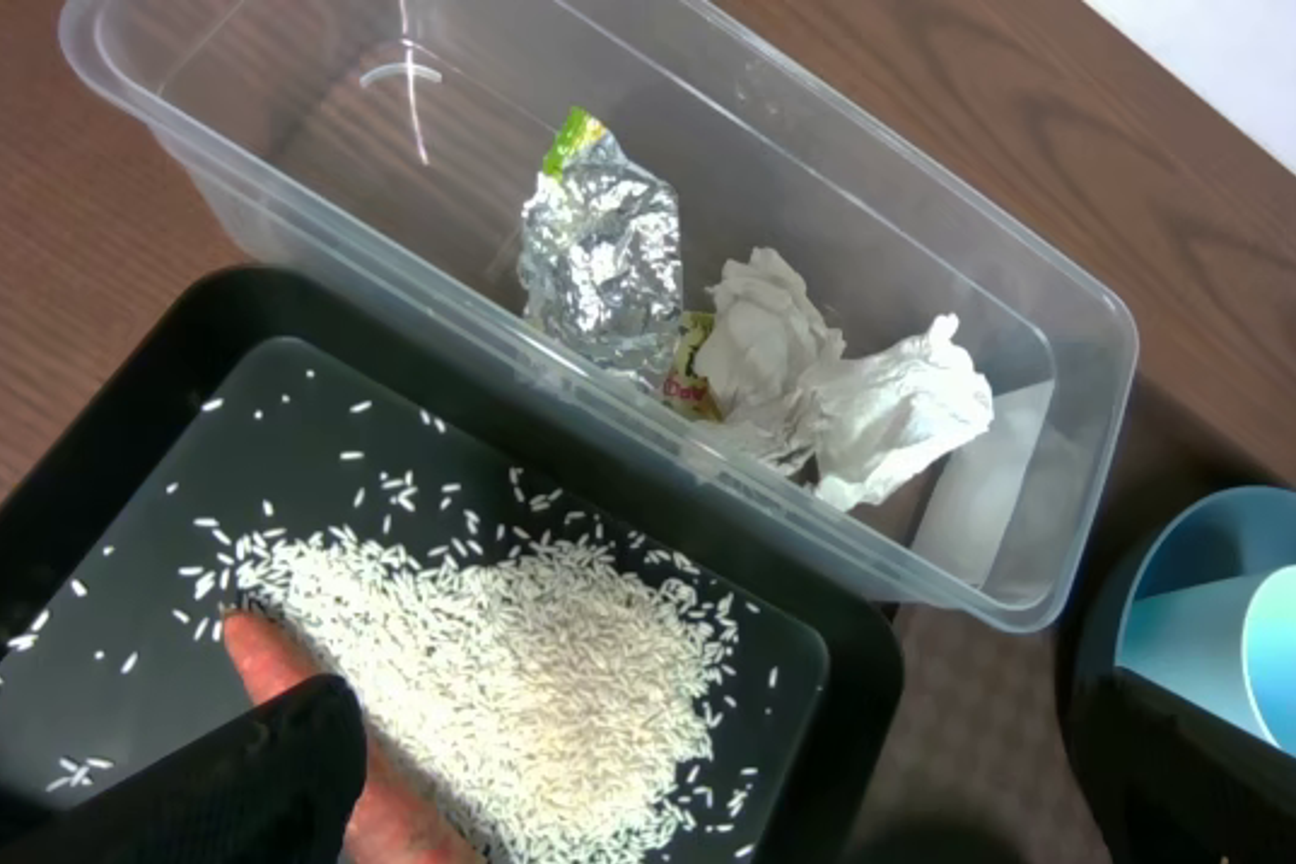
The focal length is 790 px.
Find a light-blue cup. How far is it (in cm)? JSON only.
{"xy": [1294, 655], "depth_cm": 31.0}
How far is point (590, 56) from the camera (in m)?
0.285
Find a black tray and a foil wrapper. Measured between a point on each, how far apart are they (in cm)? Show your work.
Black tray: pixel (264, 339), depth ~ 27.1 cm
Foil wrapper: pixel (602, 208), depth ~ 28.5 cm
Offset across the image ~ 12.6 cm
Depth offset = 28.5 - 27.1 = 1.4 cm
Straight-line distance = sqrt(offset across the image**2 + depth offset**2) = sqrt(12.6**2 + 1.4**2) = 12.7 cm
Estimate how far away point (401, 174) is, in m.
0.306
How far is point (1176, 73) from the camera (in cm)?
47.7
